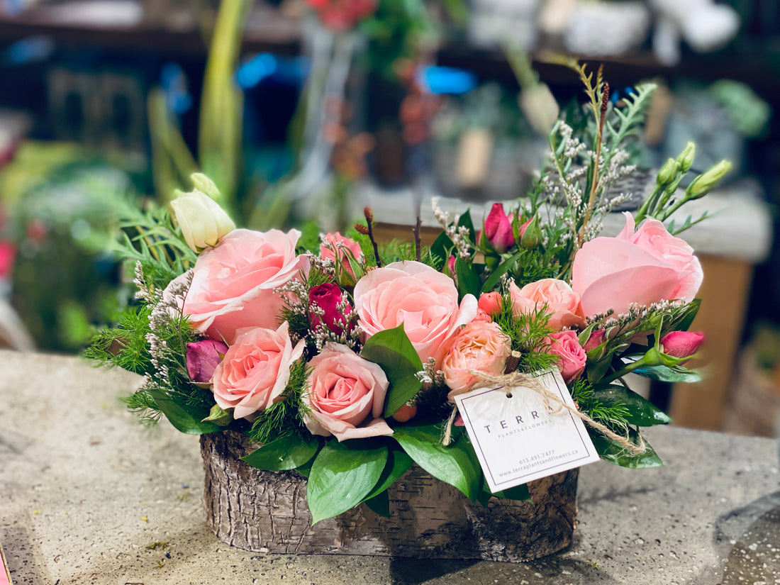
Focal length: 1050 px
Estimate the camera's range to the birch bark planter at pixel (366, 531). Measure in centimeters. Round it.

Around 63cm.

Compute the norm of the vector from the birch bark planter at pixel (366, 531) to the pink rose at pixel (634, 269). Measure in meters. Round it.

They're about 0.22m apart.

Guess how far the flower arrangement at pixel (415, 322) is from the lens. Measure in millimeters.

It's 567mm away.

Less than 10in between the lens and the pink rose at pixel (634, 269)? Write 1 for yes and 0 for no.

0

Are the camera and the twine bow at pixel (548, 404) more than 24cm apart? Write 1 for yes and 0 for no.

1

